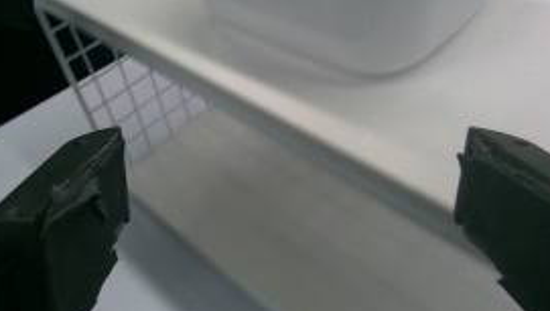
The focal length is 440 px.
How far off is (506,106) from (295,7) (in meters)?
0.083

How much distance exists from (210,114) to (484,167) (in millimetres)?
384

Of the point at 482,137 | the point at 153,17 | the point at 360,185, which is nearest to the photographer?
the point at 482,137

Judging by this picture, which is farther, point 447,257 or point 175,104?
point 175,104

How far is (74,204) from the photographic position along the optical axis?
0.068m

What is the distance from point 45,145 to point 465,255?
418 millimetres

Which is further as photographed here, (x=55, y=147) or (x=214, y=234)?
(x=55, y=147)

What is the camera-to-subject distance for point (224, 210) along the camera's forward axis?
1.205 feet

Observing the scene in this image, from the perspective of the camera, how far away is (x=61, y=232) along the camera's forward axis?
65mm

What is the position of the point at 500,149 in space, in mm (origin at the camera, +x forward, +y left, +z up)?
(85, -43, 1)

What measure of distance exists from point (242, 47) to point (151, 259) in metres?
0.228

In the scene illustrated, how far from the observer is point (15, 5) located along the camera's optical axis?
0.193m

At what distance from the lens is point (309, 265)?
1.073ft

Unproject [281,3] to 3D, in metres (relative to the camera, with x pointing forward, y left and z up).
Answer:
(0.167, -0.002, 0.059)

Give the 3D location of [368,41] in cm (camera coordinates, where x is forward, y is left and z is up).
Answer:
(15.6, -3.3, 4.0)

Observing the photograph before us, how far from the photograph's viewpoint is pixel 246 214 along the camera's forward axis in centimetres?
36.2

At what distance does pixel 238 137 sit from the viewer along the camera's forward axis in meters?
0.425

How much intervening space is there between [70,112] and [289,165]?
0.280m

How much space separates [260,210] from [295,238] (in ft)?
0.128

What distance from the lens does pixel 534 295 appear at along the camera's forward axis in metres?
0.076

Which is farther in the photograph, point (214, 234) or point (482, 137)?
point (214, 234)

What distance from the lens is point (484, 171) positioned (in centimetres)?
8.6

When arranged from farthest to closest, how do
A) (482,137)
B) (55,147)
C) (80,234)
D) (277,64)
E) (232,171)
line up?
(55,147) > (232,171) > (277,64) > (482,137) > (80,234)
